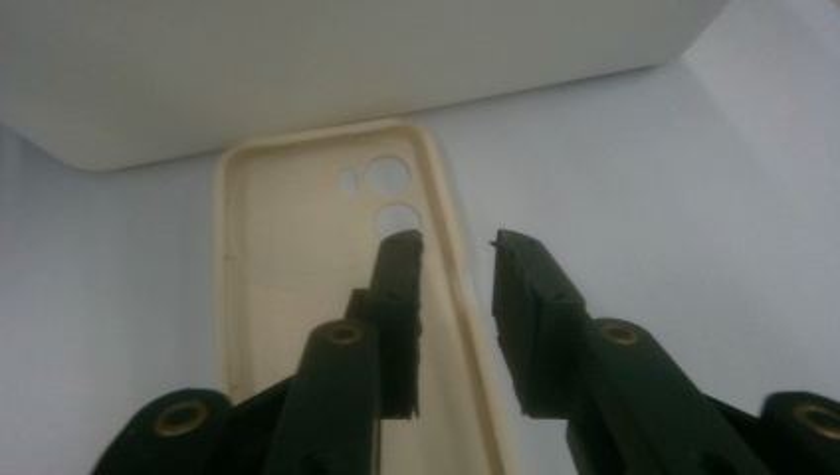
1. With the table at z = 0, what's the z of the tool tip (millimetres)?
I'd estimate 44 mm.
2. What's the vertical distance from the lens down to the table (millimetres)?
It's 151 mm up.
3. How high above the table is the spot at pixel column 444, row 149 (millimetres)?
Its height is 0 mm.
